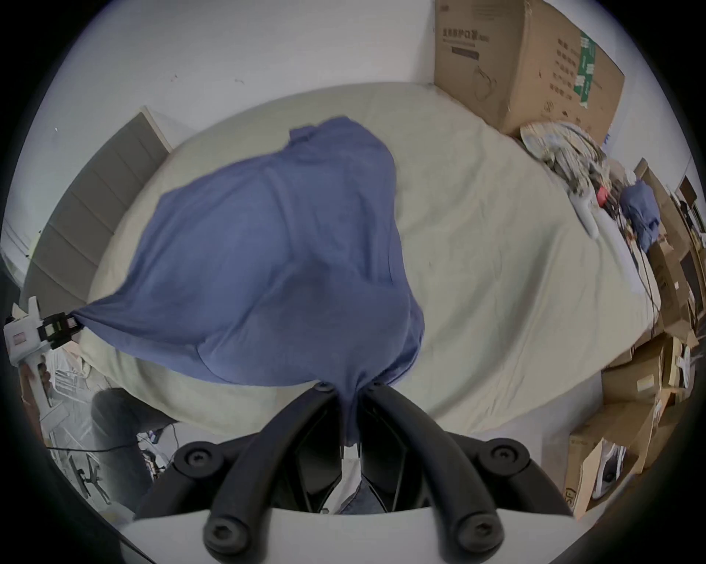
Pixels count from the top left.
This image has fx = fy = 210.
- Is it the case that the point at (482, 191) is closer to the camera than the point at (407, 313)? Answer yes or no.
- No
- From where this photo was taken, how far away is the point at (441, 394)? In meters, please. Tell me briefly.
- Roughly 0.180 m from the viewpoint.
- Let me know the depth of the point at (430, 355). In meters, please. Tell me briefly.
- Depth: 0.198 m.
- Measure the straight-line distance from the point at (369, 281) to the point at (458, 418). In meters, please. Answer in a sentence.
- The distance is about 0.179 m.
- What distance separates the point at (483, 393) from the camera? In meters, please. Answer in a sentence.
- I'd say 0.171 m.
